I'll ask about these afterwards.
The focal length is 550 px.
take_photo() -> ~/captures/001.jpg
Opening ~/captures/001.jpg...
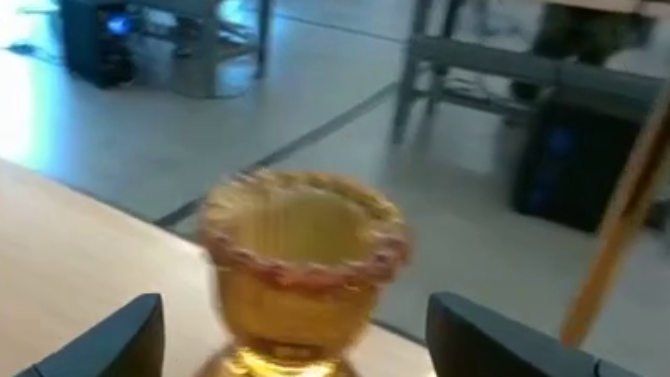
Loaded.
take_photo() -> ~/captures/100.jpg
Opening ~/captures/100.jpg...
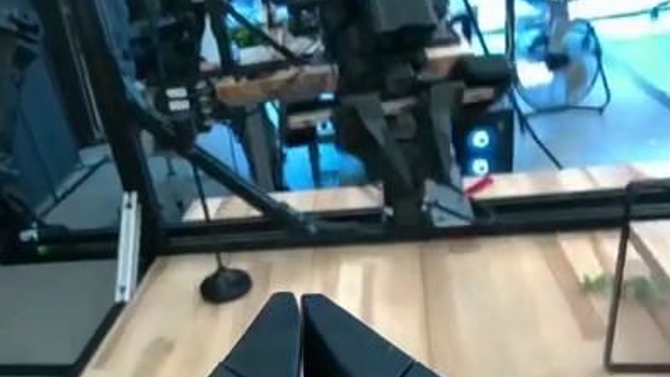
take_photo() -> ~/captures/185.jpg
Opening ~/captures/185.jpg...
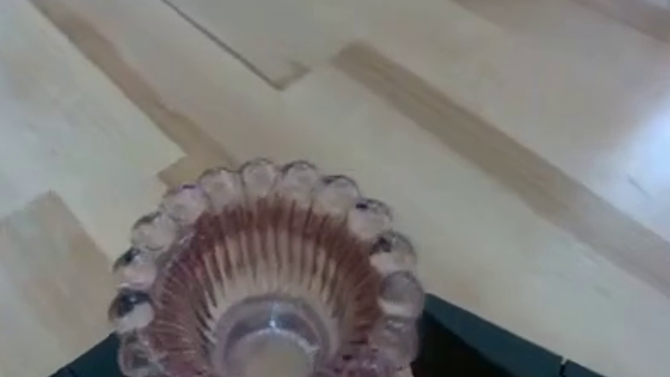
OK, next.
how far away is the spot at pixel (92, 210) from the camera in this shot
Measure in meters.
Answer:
0.2
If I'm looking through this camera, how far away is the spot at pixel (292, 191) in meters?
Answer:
0.1
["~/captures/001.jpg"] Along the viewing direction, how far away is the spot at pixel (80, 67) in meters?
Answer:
3.3
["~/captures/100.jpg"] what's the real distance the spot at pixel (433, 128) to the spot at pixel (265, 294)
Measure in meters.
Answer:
0.3
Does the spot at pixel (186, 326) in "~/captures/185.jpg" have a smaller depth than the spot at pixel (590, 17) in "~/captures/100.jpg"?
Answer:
Yes
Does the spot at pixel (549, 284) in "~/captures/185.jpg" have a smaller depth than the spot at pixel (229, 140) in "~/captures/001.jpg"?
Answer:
Yes
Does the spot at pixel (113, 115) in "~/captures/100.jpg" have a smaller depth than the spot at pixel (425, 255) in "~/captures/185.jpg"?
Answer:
No
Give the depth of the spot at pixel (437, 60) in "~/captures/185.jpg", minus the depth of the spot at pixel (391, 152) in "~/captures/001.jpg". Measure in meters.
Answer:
-2.6
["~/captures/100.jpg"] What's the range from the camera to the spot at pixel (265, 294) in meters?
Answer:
0.7
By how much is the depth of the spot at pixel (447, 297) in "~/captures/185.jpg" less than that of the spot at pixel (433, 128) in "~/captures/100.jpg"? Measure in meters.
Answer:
0.3
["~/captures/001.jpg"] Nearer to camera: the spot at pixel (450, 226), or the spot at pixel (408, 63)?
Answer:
spot at pixel (450, 226)
